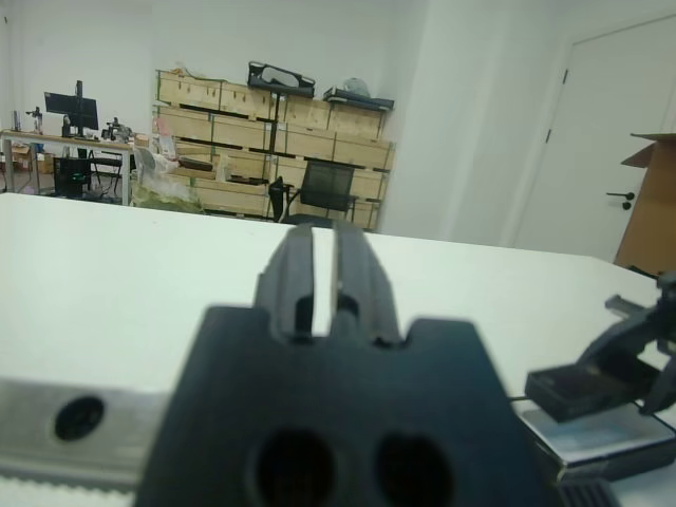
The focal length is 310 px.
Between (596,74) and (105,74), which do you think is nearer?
(596,74)

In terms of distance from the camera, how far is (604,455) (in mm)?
180

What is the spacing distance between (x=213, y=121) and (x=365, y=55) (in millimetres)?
1499

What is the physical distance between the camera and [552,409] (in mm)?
188

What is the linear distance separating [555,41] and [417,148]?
4.066 feet

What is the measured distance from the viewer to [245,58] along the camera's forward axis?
2.702m

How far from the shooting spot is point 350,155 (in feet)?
9.029

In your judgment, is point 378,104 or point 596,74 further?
point 378,104

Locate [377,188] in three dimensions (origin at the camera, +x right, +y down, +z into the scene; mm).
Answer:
(528, -605, 2833)

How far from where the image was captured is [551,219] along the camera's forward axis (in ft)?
7.448

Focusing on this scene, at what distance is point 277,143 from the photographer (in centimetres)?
279.8

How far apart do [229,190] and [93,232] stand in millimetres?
2521

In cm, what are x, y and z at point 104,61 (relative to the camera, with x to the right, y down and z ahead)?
(-221.7, -199.1, 316.4)

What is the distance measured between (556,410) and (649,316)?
95 mm

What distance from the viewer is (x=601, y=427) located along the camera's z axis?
0.205 metres

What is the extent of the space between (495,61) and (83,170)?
391.9 cm

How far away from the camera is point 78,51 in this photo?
3.119m

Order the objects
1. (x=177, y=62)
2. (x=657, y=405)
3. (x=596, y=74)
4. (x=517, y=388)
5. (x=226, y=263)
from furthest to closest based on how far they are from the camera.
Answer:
(x=177, y=62), (x=596, y=74), (x=226, y=263), (x=517, y=388), (x=657, y=405)

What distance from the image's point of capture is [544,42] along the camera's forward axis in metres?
2.300

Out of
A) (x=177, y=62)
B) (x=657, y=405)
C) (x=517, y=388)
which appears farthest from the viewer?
(x=177, y=62)

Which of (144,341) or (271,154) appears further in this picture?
(271,154)

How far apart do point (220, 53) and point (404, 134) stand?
1.715m

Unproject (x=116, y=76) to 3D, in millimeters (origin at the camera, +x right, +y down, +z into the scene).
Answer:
(-2103, -1853, 3205)
